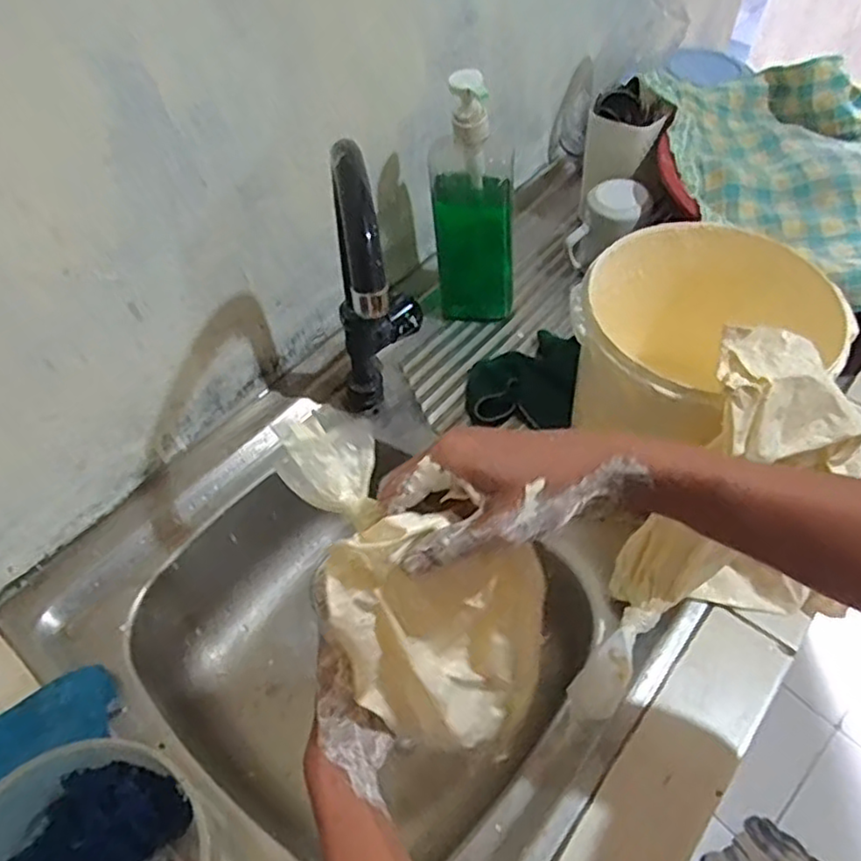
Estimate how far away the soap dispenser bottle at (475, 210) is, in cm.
74.2
